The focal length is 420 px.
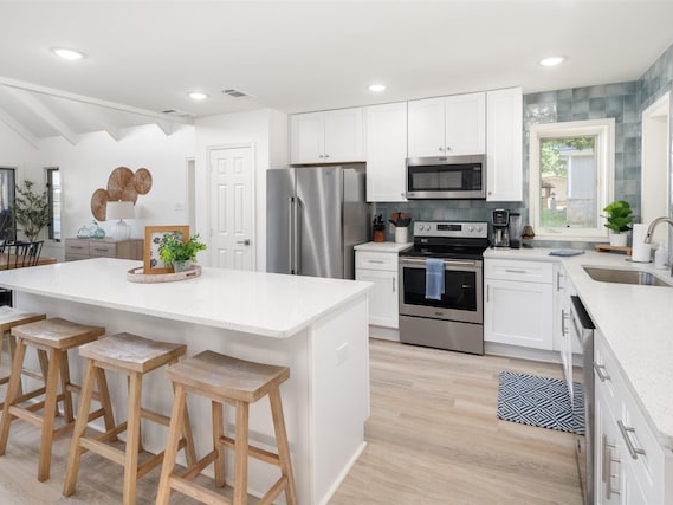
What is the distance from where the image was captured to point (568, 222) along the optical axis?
3.91 metres

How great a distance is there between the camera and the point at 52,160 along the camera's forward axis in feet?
23.5

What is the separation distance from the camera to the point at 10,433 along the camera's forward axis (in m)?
2.44

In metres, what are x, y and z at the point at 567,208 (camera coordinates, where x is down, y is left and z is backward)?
(-0.41, -2.18, -3.90)

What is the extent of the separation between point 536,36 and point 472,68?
2.04ft

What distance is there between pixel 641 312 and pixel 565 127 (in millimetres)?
2715

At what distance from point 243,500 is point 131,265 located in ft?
6.56

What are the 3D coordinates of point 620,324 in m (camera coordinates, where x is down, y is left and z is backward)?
(0.25, -0.99, -1.43)

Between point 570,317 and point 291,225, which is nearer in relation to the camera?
point 570,317

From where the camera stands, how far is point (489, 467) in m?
2.08

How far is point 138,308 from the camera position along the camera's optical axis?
1776 mm

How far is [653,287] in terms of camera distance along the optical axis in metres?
2.02

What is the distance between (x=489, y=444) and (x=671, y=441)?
170 centimetres

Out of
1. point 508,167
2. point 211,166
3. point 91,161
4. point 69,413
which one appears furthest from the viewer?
point 91,161

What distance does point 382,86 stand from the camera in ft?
12.0

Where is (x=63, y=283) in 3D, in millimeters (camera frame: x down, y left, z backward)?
(168, 1490, -2304)

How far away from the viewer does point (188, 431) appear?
1.99 metres

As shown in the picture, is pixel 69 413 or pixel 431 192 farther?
pixel 431 192

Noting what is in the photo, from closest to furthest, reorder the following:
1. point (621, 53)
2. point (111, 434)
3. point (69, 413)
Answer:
point (111, 434)
point (69, 413)
point (621, 53)

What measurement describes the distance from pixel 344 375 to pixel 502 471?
92cm

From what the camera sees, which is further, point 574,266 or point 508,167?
point 508,167

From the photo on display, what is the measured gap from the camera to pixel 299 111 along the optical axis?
4.58 m

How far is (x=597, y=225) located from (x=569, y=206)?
295 mm
